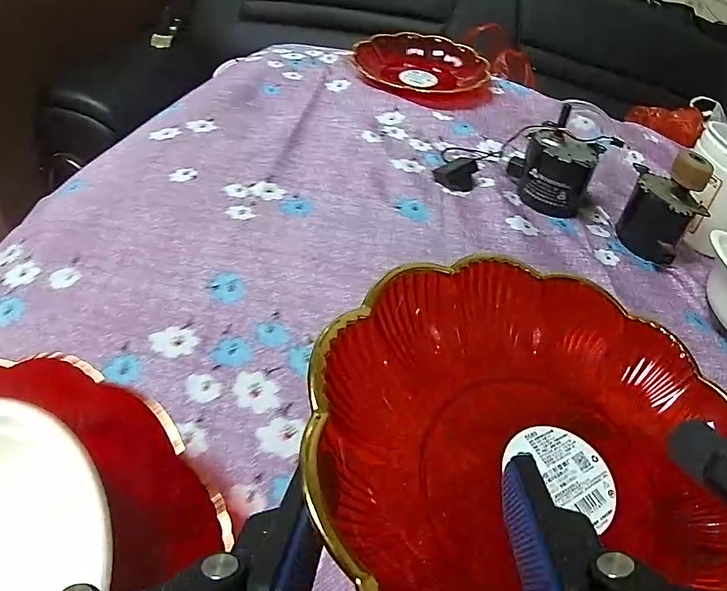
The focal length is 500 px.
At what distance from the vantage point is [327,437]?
0.395 ft

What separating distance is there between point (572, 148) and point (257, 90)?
1.069 ft

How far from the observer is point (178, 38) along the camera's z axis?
4.310 feet

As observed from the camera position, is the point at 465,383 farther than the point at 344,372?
Yes

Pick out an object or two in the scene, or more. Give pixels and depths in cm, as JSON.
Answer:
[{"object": "black canister", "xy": [554, 180], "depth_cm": 37.0}]

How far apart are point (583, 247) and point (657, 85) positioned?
1.21 meters

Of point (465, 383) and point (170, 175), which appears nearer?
point (465, 383)

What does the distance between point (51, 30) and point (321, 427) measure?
4.567 ft

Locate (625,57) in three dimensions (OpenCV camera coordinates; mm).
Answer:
(720, -700, 1173)

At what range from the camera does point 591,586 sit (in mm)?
67

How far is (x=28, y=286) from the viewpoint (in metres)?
0.27

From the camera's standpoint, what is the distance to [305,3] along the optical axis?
50.64 inches

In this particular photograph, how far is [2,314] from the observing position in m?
0.25

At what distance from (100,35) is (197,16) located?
30.9 cm

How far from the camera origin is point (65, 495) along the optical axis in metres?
0.15

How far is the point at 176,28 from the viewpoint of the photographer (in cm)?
132.1

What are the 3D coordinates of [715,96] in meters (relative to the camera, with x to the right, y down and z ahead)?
(1.018, -0.626, 1.138)

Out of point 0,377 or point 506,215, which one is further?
point 506,215
